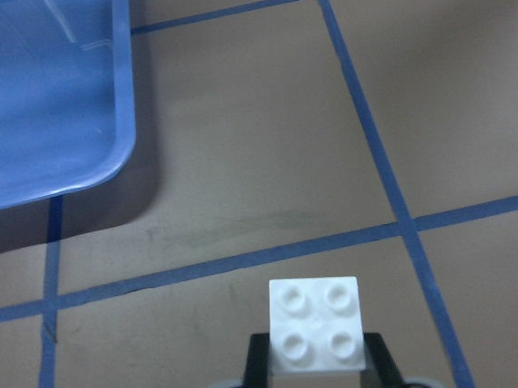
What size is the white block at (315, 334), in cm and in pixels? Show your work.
Actual span ≈ 3.1 cm
Edge pixels: (314, 278), (317, 371)
Span in pixels = sqrt((317 - 314)^2 + (371 - 278)^2) = 93 px
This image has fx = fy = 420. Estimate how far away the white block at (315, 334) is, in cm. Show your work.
Distance from the camera = focal length * actual span / span in pixels = 420 * 3.1 / 93 = 14.0 cm
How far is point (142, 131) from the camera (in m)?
0.331
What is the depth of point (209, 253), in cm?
27.8
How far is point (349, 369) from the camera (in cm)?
13.4
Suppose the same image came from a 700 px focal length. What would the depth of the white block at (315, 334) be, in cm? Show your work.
Distance from the camera = focal length * actual span / span in pixels = 700 * 3.1 / 93 = 23.3 cm
